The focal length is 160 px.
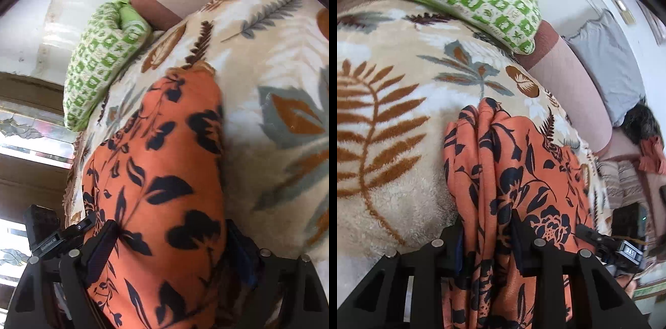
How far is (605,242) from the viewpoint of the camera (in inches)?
6.10

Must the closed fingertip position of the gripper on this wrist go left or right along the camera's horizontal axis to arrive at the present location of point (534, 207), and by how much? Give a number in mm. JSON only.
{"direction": "right", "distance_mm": 45}

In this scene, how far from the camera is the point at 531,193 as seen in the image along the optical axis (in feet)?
0.464

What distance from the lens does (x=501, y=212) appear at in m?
0.099

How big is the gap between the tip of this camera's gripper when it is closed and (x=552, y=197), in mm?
78

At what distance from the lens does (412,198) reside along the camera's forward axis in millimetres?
92

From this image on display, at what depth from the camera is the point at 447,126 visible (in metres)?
0.142

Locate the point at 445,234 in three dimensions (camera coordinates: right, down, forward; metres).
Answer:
(-0.033, 0.042, 0.083)

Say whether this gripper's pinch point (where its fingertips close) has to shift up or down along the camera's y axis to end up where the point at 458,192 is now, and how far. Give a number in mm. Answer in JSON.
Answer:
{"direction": "up", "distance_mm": 24}

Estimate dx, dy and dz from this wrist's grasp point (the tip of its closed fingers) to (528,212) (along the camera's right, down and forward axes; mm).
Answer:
(38, 0, 8)

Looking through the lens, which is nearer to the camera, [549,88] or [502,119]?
[502,119]

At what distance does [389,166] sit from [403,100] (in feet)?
0.221

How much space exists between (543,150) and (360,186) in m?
0.178

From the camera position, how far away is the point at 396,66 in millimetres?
116

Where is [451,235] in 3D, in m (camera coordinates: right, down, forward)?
(-0.030, 0.043, 0.083)

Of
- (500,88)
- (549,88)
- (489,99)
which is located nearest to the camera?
(489,99)

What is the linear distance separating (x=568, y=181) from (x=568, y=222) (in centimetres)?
6.1

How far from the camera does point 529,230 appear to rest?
3.57 inches

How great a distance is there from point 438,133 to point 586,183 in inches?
20.07

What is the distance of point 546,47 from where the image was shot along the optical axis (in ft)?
1.376

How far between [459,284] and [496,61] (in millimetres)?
372

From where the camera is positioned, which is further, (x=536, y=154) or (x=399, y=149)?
(x=536, y=154)

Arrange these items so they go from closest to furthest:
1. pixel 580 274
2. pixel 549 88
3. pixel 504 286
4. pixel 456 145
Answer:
pixel 580 274 → pixel 504 286 → pixel 456 145 → pixel 549 88

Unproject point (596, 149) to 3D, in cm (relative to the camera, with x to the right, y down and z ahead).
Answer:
(57.0, -9.7, 79.4)

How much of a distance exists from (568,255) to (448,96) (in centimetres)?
18.4

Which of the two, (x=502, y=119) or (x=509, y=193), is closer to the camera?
(x=509, y=193)

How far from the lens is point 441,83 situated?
15.6 cm
